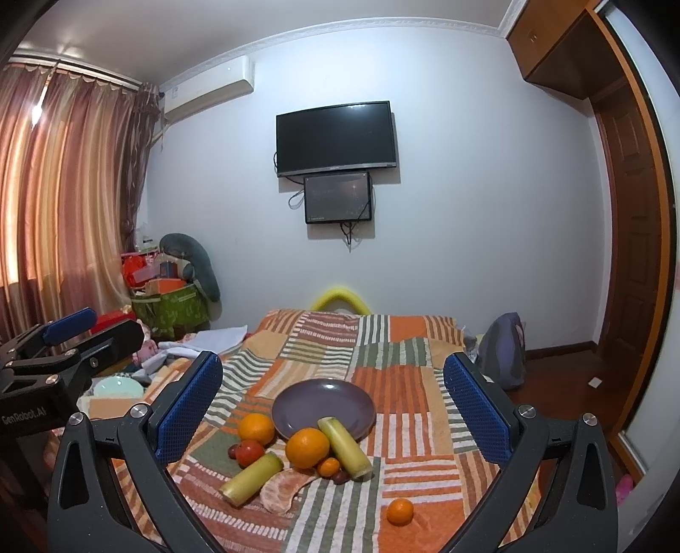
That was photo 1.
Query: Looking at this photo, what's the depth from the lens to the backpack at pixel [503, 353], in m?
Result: 1.24 m
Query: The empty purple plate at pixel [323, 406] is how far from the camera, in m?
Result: 0.48 m
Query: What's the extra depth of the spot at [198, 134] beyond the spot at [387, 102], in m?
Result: 0.36 m
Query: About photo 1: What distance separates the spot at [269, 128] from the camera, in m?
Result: 1.53 m
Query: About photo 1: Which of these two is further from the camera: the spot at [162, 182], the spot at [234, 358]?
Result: the spot at [162, 182]
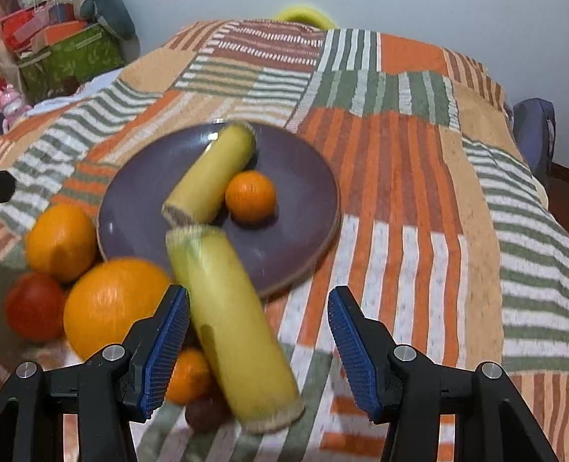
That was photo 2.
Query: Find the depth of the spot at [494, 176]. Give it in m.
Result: 0.28 m
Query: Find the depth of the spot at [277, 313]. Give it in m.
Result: 0.19 m
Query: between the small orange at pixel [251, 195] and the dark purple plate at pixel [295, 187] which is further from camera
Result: the dark purple plate
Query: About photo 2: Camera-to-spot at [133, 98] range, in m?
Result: 0.39 m
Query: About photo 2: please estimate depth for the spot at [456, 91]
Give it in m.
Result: 0.37 m
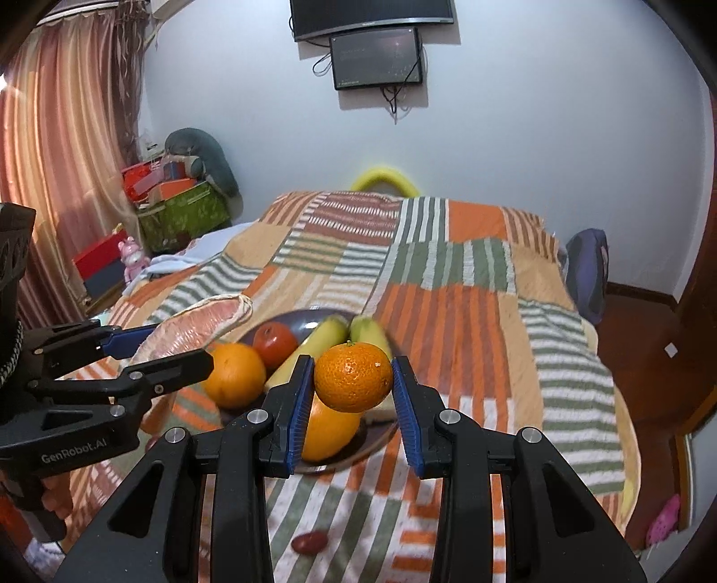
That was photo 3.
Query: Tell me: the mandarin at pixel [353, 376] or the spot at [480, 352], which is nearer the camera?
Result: the mandarin at pixel [353, 376]
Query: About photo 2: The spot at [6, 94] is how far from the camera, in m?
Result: 0.60 m
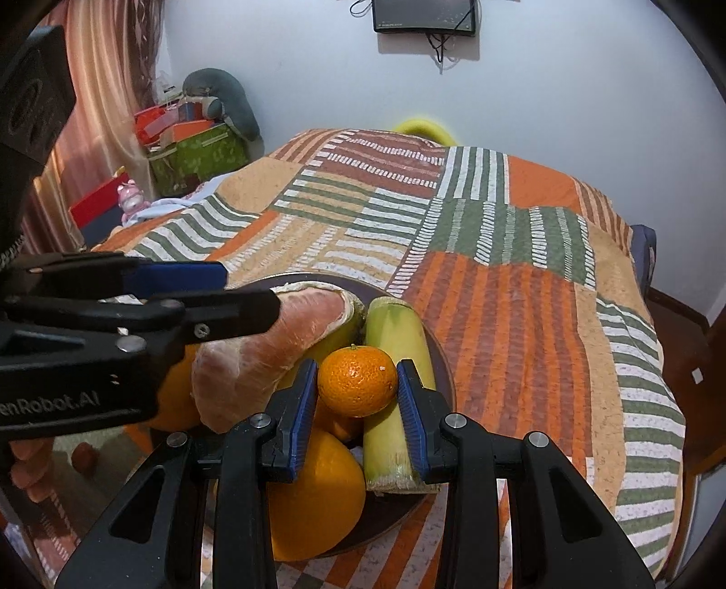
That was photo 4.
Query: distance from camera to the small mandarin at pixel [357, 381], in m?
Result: 0.10 m
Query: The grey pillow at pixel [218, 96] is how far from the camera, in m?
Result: 1.05 m
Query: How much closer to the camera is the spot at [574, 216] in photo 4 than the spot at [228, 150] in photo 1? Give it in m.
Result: 1.36 m
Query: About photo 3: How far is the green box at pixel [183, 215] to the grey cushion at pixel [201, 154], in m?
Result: 0.37 m
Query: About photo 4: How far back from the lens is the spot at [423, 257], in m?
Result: 0.27 m
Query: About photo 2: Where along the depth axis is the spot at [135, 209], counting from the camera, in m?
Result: 0.24 m
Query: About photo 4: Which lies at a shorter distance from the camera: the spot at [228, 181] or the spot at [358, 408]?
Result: the spot at [358, 408]
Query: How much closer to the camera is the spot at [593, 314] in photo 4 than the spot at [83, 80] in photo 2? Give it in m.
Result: 0.93 m
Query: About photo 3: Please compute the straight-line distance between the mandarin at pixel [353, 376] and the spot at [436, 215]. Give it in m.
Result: 0.50 m
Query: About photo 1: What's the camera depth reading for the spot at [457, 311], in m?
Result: 1.52 m
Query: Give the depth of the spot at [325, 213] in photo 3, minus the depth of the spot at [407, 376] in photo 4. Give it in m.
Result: 0.47 m
